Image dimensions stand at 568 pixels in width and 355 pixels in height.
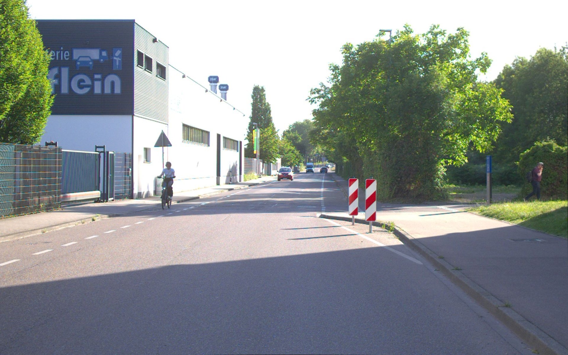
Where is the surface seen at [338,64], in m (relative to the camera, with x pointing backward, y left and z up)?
(-50.55, -2.83, 5.45)

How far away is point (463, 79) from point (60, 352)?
45896 millimetres

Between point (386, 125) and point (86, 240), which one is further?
point (386, 125)

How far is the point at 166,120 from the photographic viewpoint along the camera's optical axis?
5331cm

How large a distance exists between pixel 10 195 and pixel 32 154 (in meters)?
2.20

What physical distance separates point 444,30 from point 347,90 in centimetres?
574

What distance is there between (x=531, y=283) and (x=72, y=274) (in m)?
6.39

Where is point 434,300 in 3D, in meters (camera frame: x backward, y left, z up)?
(-12.14, -1.82, -1.50)

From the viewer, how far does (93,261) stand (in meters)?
16.7

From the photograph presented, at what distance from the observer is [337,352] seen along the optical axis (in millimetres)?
8588

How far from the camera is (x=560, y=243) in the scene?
1985 cm

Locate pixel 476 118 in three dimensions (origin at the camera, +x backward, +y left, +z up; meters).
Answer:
(-47.84, -9.16, 2.61)

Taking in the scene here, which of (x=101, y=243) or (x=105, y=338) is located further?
(x=101, y=243)

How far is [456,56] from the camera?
159 ft

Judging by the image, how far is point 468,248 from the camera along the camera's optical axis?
748 inches

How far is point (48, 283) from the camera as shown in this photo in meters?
13.4

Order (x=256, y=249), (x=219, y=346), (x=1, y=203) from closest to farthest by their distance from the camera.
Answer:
(x=219, y=346), (x=256, y=249), (x=1, y=203)

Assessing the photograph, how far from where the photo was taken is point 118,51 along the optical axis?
153 ft

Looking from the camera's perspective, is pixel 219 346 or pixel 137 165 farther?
pixel 137 165

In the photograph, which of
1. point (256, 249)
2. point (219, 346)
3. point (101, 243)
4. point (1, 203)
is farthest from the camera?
point (1, 203)

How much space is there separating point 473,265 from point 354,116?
35.7 metres

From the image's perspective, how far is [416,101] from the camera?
151 ft

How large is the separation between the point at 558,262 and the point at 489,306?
4.80 m
